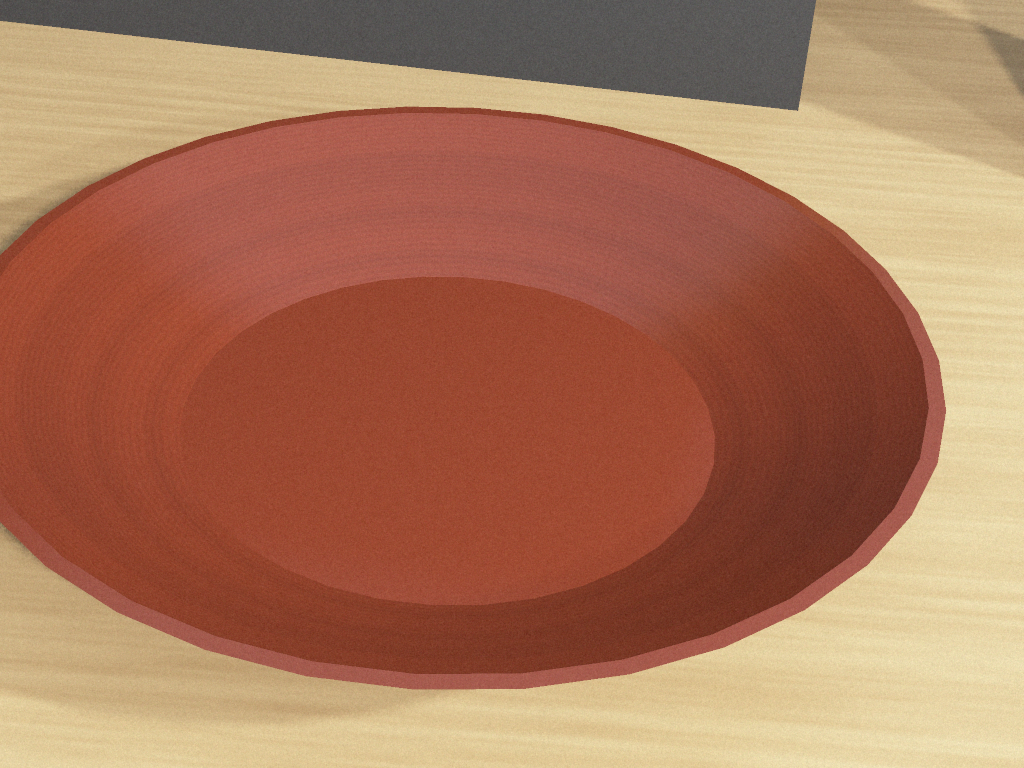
**Judging from the image, how far is the plate near <455, 398> from the spot at <844, 359> in centimetres? Use a full sentence.**
The distance from the plate near <455, 398> to the spot at <844, 359> is 7.4 centimeters.

**How much distance separates the camera from the plate near <455, 398> in centimetres? Use a full sentence.**
The plate near <455, 398> sits 32.9 centimeters from the camera.

**How far into the scene is the spot at <449, 713>, counting from the camera in centimetres? Use a full sentence.**
The depth of the spot at <449, 713> is 26.9 centimeters.

**Could you estimate how far the spot at <803, 731> is from the camera in centimetres? Use a full sentence.**
Measured from the camera, the spot at <803, 731> is 27.0 centimeters away.

**Camera distance of the spot at <20, 114> in centimetres? Use a full sentence.**
The spot at <20, 114> has a depth from the camera of 42.1 centimeters.

**Check: the spot at <418, 319> nearer than 87 centimeters to camera?**
yep

